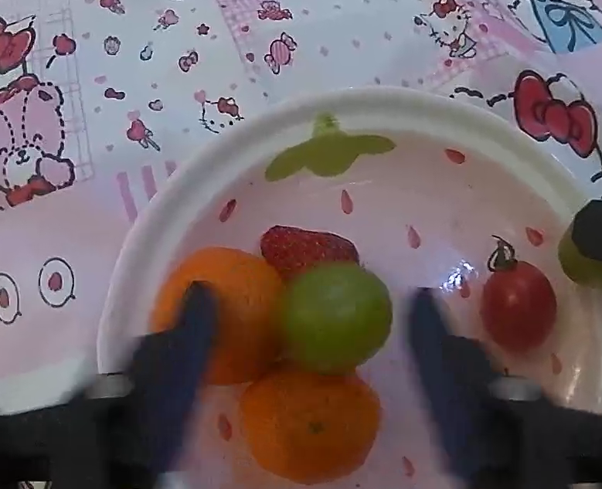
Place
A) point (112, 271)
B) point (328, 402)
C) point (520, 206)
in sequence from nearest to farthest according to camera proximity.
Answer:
point (328, 402), point (112, 271), point (520, 206)

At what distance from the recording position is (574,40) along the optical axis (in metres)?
0.202

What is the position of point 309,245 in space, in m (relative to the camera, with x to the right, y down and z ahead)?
(0.003, 0.000, 0.159)

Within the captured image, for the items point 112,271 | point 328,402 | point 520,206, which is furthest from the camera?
point 520,206

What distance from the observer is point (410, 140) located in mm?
183

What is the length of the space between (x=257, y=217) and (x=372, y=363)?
6.9cm

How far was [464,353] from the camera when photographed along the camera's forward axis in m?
0.085

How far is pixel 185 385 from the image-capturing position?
0.277ft

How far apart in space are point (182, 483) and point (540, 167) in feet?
0.581

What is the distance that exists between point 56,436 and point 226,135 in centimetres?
12.4

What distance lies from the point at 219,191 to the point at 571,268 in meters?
0.130

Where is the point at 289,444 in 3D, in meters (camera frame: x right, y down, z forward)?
(-0.003, 0.058, 0.130)

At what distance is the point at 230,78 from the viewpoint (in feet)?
0.606

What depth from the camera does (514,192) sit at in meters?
0.182

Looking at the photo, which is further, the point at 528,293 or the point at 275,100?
the point at 275,100

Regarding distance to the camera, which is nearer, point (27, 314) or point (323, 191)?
point (27, 314)

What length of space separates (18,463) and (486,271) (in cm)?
17.3

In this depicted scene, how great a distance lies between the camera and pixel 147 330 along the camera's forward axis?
14.9cm

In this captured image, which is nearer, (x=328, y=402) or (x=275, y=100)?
(x=328, y=402)

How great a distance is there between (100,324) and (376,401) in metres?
0.090

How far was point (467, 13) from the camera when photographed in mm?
195

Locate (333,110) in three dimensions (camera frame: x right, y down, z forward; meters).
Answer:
(0.012, -0.051, 0.175)

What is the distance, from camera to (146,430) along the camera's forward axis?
0.225ft
